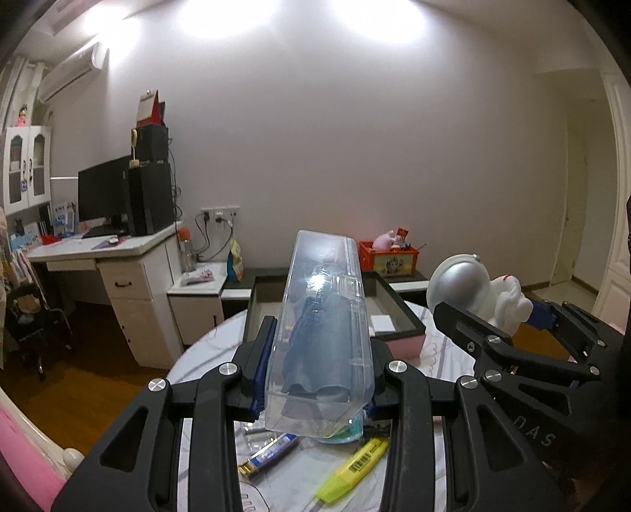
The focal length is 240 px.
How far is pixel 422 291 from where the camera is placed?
1.238m

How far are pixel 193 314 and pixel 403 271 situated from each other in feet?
3.949

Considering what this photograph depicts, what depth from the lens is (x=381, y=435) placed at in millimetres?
209

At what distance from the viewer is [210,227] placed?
136.9 centimetres

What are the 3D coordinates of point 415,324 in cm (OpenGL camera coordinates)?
(16.8, -10.4, -35.3)

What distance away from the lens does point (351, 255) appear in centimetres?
11.1

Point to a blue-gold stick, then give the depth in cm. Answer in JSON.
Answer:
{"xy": [269, 459], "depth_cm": 18.2}

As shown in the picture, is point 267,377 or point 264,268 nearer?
point 267,377

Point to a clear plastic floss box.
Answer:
(323,331)

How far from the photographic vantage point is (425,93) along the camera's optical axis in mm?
1208

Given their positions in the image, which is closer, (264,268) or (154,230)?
(154,230)

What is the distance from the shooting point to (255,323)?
40.7 cm

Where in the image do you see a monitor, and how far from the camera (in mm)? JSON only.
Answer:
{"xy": [106, 197], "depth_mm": 1068}

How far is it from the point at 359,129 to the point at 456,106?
0.810m

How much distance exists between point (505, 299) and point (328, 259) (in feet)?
0.344

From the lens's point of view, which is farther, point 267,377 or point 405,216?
point 405,216

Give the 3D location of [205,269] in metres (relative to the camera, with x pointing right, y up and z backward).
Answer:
(-0.615, -0.059, -1.335)

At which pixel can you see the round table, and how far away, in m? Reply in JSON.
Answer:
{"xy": [204, 354], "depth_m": 0.348}

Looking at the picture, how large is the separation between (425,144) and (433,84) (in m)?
0.477

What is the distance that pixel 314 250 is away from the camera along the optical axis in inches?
4.36

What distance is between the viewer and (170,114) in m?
1.111
